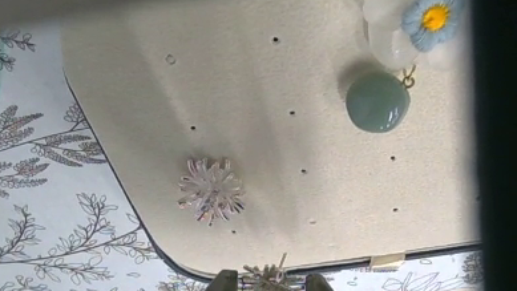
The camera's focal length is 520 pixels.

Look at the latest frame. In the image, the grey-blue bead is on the right.
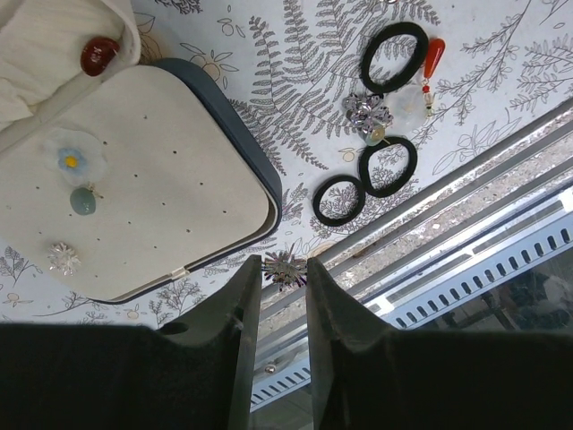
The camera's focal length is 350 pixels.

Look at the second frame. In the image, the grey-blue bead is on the left.
